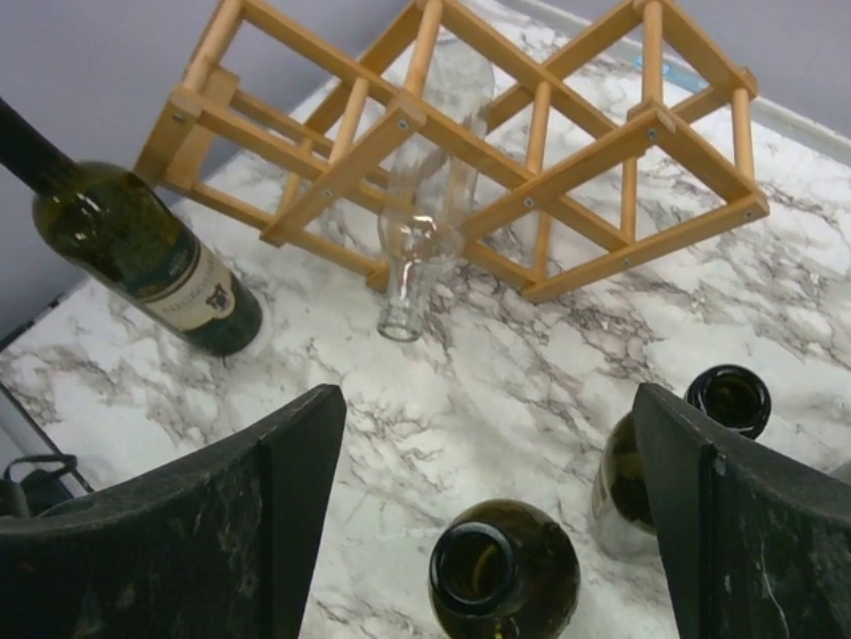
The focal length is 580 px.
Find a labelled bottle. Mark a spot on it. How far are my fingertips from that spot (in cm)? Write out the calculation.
Where the fingertips would meet: at (490, 396), depth ≈ 14.9 cm
Labelled bottle: at (145, 245), depth ≈ 41.2 cm
Forward = object depth − fingertip depth = 41.2 − 14.9 = 26.3 cm
Right of the fingertips ≈ -25.8 cm
Down from the fingertips ≈ -7.4 cm
Straight-line distance = √(forward² + right² + down²) = √(26.3² + (-25.8)² + (-7.4)²) = 37.6 cm
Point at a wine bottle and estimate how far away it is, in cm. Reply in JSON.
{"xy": [503, 566], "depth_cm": 18.4}
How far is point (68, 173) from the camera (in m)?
0.37
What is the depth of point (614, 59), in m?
0.69
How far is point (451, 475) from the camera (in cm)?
48.6
